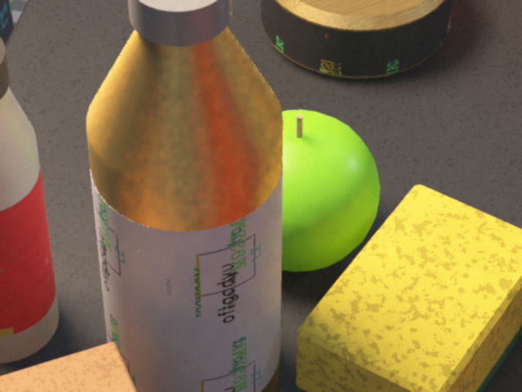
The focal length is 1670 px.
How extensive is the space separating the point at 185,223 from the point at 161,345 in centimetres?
6.1

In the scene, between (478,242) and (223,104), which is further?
(478,242)

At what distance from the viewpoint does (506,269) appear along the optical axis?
0.596 metres

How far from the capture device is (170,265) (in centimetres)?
52.4

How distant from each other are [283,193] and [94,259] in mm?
89

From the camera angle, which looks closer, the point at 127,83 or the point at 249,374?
the point at 127,83

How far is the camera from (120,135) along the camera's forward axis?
50.1 cm

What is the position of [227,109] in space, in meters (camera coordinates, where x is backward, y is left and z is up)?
(-0.495, 0.010, 0.026)

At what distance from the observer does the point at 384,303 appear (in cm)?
58.5

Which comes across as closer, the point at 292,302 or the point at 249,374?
the point at 249,374

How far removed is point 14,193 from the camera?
560 mm

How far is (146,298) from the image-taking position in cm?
53.9

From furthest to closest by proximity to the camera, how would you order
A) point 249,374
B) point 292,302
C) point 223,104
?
point 292,302 → point 249,374 → point 223,104

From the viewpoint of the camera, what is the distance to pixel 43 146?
2.281 ft

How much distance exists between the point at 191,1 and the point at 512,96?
10.85 inches

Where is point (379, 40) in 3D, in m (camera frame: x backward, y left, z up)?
(-0.705, -0.050, 0.066)

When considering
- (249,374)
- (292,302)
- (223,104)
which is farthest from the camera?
(292,302)

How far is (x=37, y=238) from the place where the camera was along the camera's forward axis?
1.918ft

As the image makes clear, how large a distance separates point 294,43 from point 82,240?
133 millimetres

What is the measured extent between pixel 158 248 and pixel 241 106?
54mm

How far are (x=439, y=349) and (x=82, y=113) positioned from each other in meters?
0.213

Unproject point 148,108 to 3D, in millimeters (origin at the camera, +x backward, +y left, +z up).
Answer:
(-493, 33, 26)

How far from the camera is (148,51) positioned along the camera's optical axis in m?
0.488
